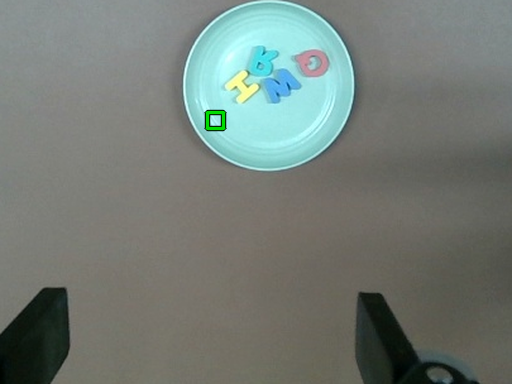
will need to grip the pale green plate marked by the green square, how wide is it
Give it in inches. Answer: I'd put it at 7.9 in.
